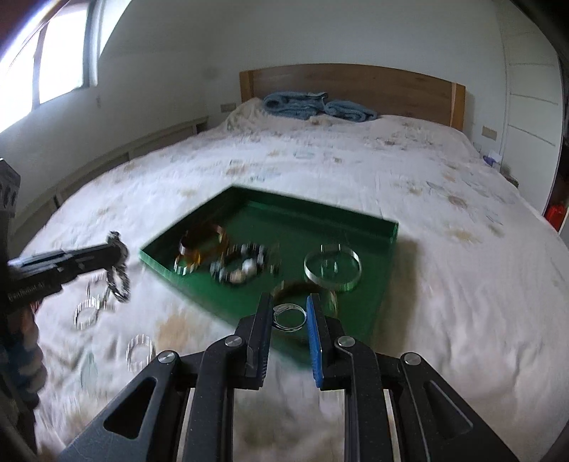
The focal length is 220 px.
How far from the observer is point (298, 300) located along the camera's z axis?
226 millimetres

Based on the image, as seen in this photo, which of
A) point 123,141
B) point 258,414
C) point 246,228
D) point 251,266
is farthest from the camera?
point 123,141

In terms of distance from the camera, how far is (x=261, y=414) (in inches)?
5.25

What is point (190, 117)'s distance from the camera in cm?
165.1

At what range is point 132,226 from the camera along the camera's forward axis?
1.218 feet

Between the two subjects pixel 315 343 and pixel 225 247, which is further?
pixel 225 247

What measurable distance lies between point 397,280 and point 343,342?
0.643 feet

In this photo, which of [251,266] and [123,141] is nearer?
[251,266]

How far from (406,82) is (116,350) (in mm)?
1927

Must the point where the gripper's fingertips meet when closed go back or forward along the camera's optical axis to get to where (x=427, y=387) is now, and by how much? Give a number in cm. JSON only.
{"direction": "back", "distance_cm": 8.1}

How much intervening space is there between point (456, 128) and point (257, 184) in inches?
66.08

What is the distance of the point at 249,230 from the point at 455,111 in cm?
180.6

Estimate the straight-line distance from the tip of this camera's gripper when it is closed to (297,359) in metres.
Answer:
0.069

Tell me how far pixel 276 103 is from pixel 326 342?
152.1 centimetres

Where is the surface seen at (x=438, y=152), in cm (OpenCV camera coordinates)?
(67.5, -40.7, 77.0)

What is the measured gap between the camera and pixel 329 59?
124.1cm

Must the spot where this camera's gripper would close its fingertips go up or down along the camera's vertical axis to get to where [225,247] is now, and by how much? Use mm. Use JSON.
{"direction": "up", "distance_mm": 30}

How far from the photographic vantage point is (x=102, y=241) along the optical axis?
13.21 inches

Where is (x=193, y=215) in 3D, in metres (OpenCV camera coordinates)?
(-0.155, -0.043, 0.331)

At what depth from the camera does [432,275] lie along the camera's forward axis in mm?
235

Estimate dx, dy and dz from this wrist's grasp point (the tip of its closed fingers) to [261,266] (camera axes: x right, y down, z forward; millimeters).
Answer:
(-36, -7, 137)

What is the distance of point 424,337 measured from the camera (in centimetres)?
17.4

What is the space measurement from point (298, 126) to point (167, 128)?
1135mm

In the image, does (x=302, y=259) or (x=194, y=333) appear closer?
(x=194, y=333)

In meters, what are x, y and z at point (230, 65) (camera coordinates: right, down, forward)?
(-0.534, -1.606, 1.458)

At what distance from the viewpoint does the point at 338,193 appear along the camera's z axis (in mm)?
424

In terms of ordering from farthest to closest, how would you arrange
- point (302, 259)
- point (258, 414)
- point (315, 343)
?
point (302, 259) > point (258, 414) > point (315, 343)
